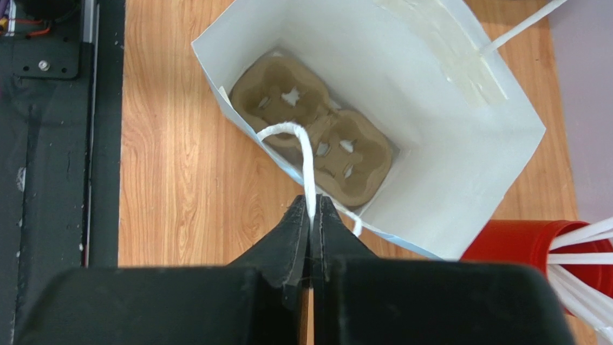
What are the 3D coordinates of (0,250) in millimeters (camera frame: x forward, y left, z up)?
(394, 342, -87)

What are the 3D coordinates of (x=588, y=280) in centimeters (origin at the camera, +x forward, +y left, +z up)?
(41.5, -33.9, -13.0)

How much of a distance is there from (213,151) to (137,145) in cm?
9.4

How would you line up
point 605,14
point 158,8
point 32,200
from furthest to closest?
1. point 605,14
2. point 158,8
3. point 32,200

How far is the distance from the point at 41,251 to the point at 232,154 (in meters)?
0.244

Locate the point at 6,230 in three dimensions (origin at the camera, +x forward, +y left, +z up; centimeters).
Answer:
(39.7, 33.9, -6.6)

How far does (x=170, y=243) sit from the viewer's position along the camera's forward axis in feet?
1.438

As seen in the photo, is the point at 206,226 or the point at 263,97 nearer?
the point at 263,97

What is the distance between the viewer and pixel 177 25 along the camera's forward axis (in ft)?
1.546

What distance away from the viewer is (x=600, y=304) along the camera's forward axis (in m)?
0.365

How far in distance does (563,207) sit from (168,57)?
0.659 meters

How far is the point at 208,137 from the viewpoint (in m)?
0.464

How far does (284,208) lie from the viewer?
0.474 metres

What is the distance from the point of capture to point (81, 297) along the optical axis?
0.033 m

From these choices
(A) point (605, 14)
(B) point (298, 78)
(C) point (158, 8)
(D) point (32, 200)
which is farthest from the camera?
(A) point (605, 14)

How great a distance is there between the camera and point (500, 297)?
32 mm

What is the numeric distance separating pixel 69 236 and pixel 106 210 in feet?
0.157

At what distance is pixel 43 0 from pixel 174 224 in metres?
0.290

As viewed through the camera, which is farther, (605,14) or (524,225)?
(605,14)

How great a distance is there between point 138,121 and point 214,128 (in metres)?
0.095

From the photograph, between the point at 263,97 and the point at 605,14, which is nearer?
the point at 263,97

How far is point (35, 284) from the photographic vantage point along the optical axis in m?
0.399

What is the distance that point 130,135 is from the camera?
443 millimetres
